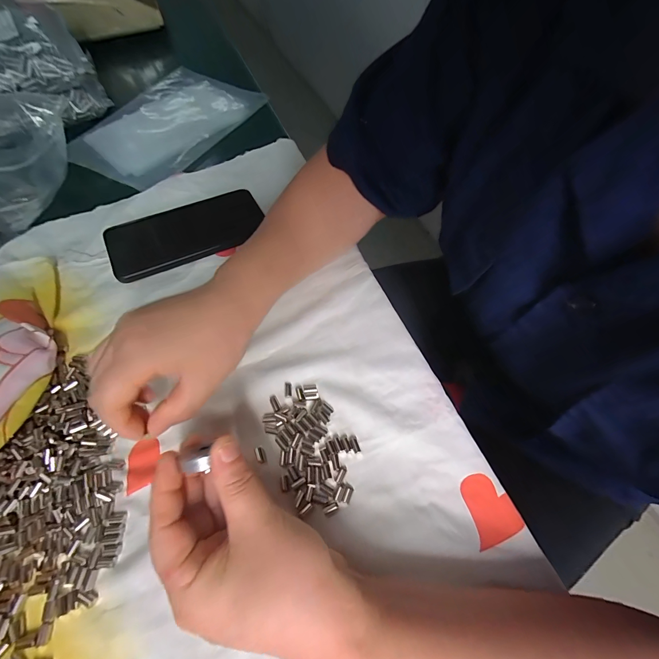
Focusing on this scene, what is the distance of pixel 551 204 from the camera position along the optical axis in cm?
18.0

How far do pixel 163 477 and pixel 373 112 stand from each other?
0.299m

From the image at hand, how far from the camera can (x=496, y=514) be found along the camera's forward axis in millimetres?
218

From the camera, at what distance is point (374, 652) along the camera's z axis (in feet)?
0.453

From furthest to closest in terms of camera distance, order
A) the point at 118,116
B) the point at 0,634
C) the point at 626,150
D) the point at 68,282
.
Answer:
the point at 118,116, the point at 68,282, the point at 0,634, the point at 626,150

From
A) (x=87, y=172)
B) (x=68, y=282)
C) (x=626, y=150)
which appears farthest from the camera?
(x=87, y=172)

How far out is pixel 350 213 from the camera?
11.09 inches

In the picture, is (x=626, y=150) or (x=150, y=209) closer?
(x=626, y=150)

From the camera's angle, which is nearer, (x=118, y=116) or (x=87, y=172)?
(x=87, y=172)

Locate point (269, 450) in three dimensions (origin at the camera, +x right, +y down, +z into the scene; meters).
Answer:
(-0.045, 0.091, 0.241)

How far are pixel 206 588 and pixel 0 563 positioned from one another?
6.80 inches

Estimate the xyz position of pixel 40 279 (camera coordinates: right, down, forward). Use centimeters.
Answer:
(-29.0, -5.0, 32.0)

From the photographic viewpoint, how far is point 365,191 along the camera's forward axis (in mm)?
285

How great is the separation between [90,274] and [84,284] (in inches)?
0.55

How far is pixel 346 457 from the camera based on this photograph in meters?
0.239

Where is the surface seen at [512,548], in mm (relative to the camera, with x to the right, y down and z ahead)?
(119, 142, 207)

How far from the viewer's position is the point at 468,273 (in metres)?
0.256

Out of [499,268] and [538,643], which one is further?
[499,268]

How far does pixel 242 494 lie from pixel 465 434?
6.68 inches

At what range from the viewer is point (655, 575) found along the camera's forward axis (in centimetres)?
77.2

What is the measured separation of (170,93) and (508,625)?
723mm

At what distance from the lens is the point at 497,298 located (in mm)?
242

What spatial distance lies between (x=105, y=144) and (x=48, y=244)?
0.653 ft
